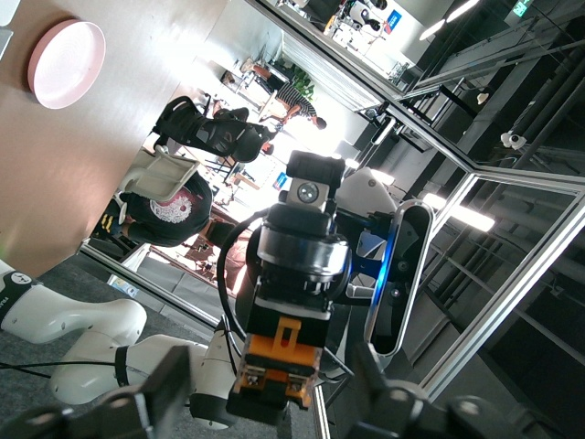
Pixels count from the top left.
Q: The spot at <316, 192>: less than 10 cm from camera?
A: No.
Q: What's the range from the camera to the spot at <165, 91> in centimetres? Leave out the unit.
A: 129.0
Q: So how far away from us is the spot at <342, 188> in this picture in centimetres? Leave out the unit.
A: 25.8
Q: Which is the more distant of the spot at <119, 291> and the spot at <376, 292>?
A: spot at <119, 291>
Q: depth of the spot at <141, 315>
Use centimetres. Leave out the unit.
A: 85.8
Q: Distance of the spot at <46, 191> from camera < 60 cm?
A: No.
